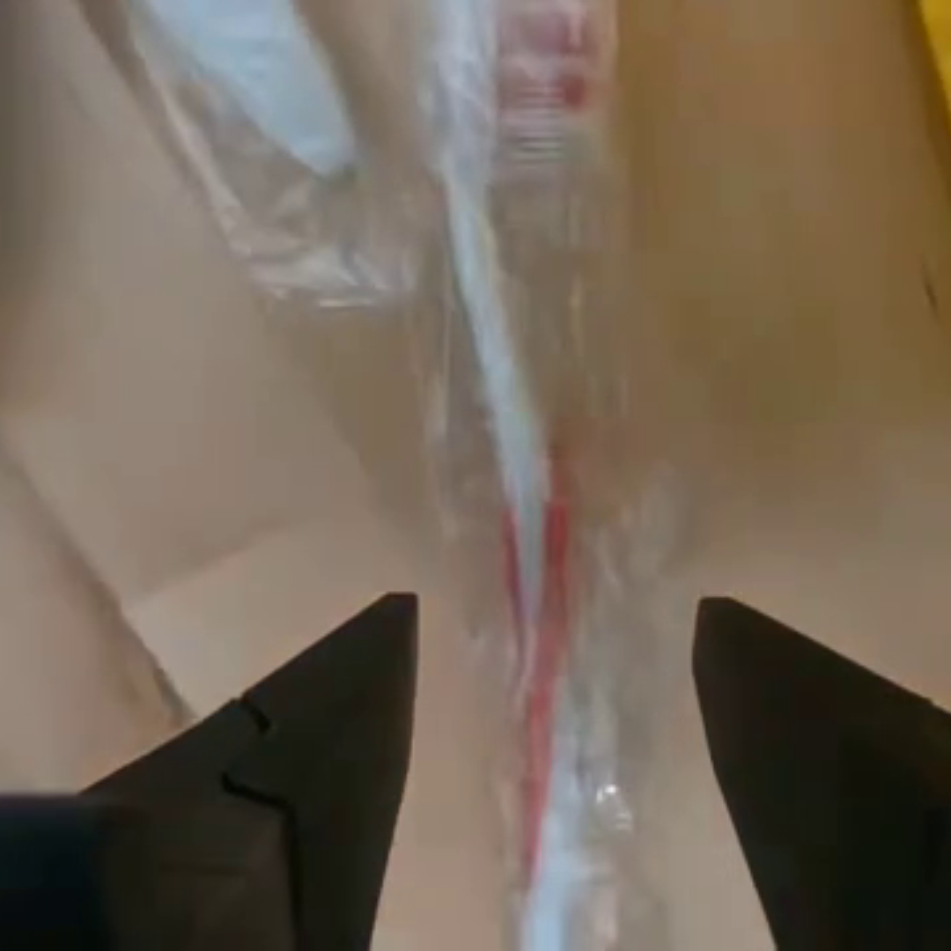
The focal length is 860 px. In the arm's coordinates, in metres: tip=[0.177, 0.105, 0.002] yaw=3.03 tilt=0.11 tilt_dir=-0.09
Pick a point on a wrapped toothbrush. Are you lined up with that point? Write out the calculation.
Wrapped toothbrush: pixel (540, 571)
Where the gripper would land: (579, 572)
Offset right in the image ~ -0.006 m
Offset up in the image ~ -0.001 m
Image right, in the arm's axes = (cos(yaw), sin(yaw)) = (cos(3.03), sin(3.03)) = (-0.994, 0.111)
Image up, in the arm's axes = (-sin(yaw), cos(yaw)) = (-0.111, -0.994)
Move = offset right * image right + offset up * image up = -0.006 * (-0.994, 0.111) + (-0.001) * (-0.111, -0.994) = (0.006, 0.000) m
New position = tip + move = (0.177, 0.105) + (0.006, 0.000) = (0.183, 0.105) m
Length of the move = sqrt(0.006**2 + 0.000**2) = 0.006 m
Lined up (within 0.02 m)? 0.006 < 0.02, so yes
